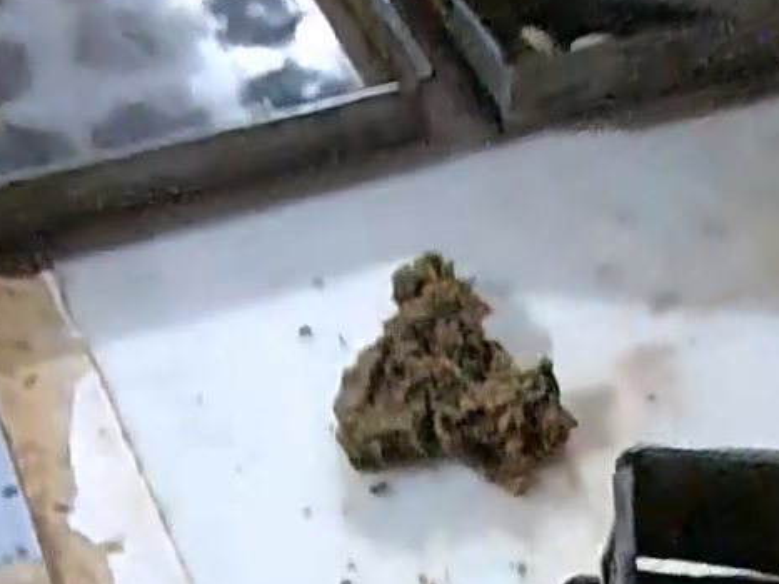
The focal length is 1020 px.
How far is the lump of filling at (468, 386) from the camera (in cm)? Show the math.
Edges: (334, 419), (575, 419)
Real size ~ 15.6 cm
Size in pixels = 575 - 334 = 241 px
Distance = focal length * real size / size in pixels = 1020 * 15.6 / 241 = 66.0 cm
